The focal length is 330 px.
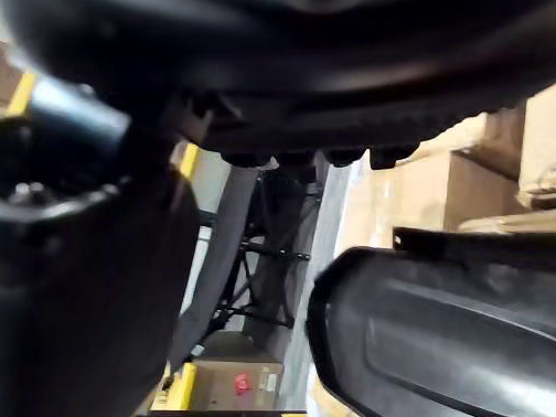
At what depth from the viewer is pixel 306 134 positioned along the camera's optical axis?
0.229 feet

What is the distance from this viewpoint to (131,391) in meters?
0.06

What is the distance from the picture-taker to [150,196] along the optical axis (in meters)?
0.06

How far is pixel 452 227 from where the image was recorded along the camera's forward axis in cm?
22.6

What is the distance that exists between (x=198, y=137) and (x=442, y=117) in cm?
4.8

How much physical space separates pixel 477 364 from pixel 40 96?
19.9 cm

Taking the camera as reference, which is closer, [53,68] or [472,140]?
[53,68]

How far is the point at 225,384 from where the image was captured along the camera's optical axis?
1.32m

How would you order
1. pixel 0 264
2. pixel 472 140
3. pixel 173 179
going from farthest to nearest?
1. pixel 472 140
2. pixel 173 179
3. pixel 0 264

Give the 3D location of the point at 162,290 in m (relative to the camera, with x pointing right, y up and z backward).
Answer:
(-0.021, -0.015, -0.063)

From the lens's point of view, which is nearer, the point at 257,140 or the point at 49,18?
the point at 49,18

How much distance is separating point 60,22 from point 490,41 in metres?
0.06

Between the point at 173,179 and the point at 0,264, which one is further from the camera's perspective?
the point at 173,179

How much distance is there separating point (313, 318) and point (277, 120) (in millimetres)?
244

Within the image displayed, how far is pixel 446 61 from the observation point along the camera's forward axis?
1.99 inches

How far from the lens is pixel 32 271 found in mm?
45

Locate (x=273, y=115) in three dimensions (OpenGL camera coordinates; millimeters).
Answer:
(-1, 18, -64)

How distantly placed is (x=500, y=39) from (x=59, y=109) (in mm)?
68

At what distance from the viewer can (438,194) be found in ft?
0.78

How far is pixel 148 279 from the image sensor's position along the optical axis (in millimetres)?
60

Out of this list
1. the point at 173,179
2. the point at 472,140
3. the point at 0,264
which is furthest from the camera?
the point at 472,140

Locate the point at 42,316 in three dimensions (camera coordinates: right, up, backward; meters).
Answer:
(-0.032, -0.015, -0.046)

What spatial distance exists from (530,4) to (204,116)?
0.05m
